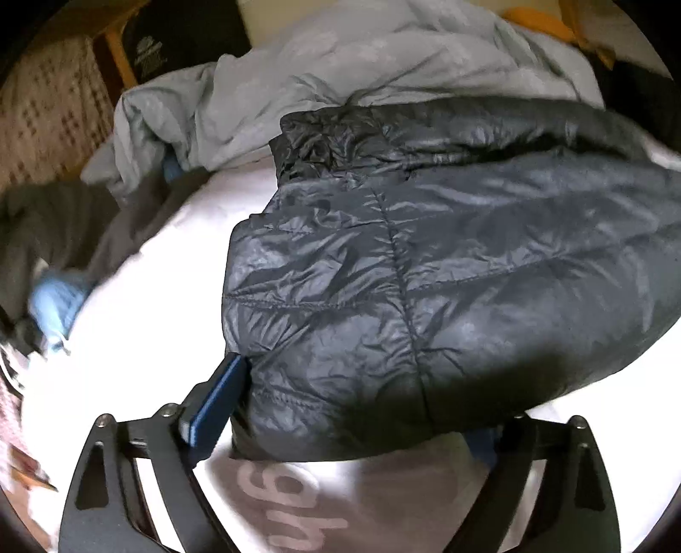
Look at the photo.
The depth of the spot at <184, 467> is 4.4 cm.
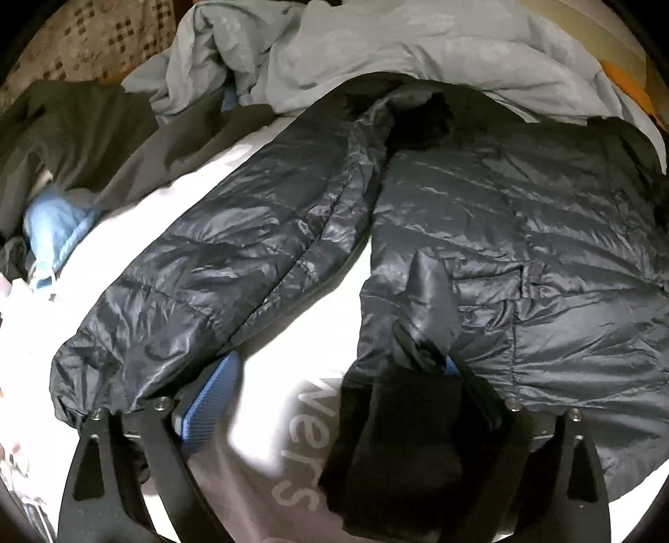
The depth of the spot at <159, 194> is 24.3 cm.
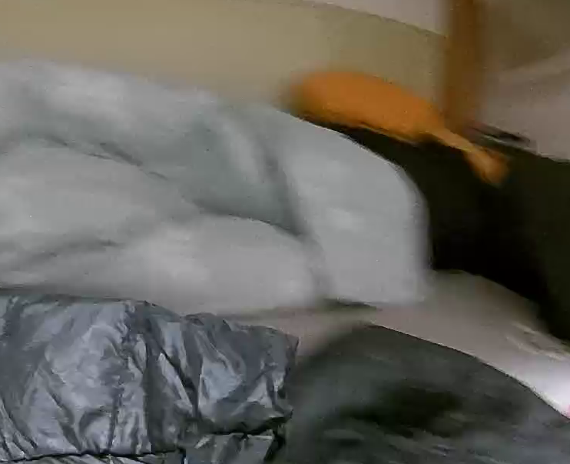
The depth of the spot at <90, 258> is 46.7 cm.
